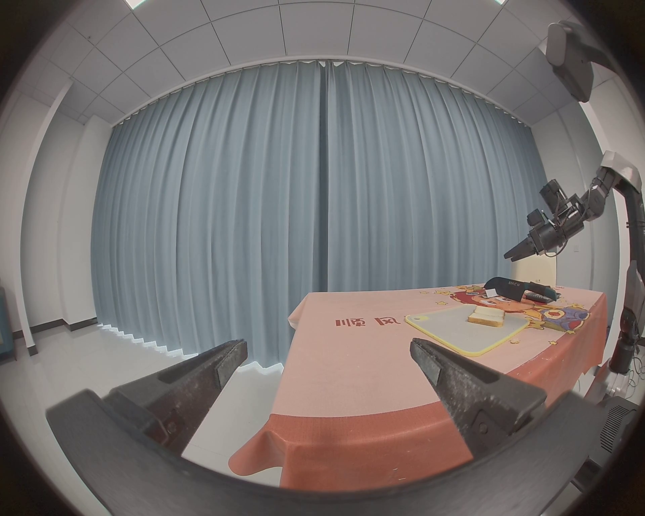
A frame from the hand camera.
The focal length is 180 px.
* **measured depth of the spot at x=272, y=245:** 1189 millimeters.
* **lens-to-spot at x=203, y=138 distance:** 1156 millimeters.
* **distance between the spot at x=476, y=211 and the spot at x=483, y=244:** 290 millimeters.
